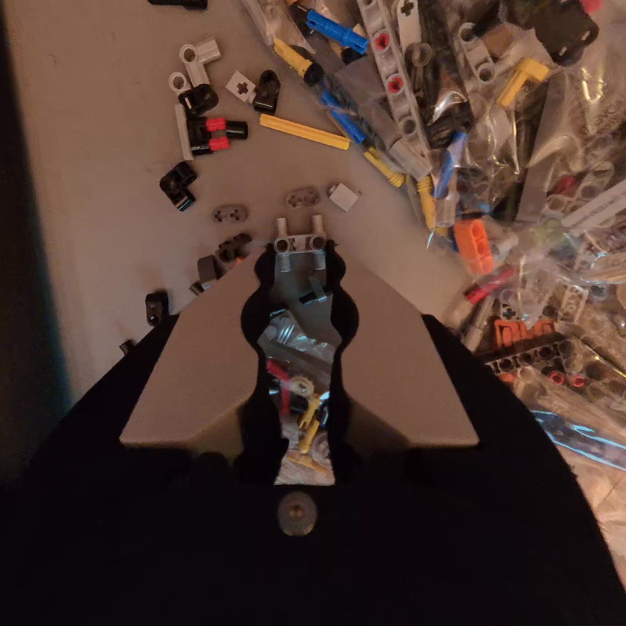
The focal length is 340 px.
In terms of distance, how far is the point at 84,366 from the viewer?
0.573 feet

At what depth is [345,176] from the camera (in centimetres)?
14.4

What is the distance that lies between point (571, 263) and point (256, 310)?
4.44 inches

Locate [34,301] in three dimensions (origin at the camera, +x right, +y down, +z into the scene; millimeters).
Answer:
(-134, -7, 157)

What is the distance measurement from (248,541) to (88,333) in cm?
16.1

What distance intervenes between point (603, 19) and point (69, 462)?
20.3cm

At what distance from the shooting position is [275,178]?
146mm

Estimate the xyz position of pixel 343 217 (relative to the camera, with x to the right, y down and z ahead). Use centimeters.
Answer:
(1.3, -4.4, 14.9)

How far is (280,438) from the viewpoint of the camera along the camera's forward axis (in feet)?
0.573

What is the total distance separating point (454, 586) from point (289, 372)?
0.127 m

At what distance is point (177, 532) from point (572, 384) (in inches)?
6.18

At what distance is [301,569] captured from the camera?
0.048 metres

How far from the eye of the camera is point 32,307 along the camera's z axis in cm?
15.7

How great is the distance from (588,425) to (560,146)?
4.27 inches

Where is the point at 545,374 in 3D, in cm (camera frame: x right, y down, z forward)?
(9.8, 2.5, 15.0)

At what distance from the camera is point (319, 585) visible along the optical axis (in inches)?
1.84

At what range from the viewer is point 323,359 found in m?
0.169

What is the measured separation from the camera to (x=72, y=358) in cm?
17.4
